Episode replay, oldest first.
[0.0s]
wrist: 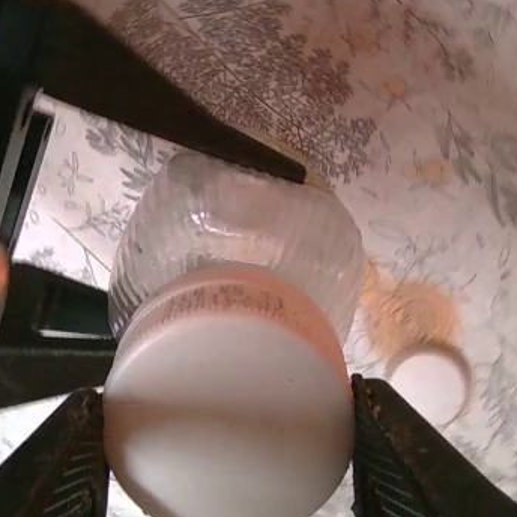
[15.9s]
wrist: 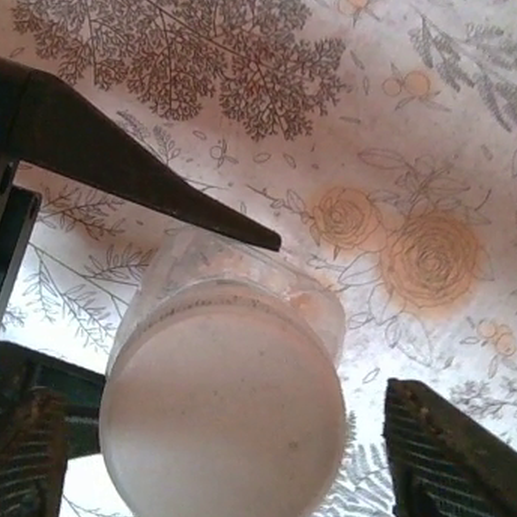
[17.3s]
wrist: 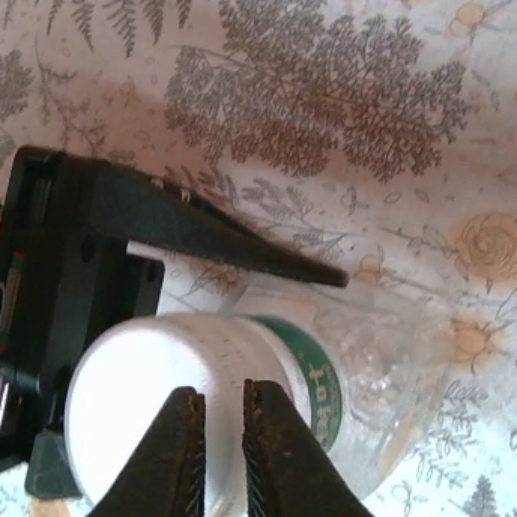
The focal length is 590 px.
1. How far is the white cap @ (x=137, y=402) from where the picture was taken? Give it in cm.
Somewhere near 10.4 centimeters.
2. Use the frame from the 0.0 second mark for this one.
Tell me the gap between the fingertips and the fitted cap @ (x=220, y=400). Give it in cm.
It's 1.1 centimeters.
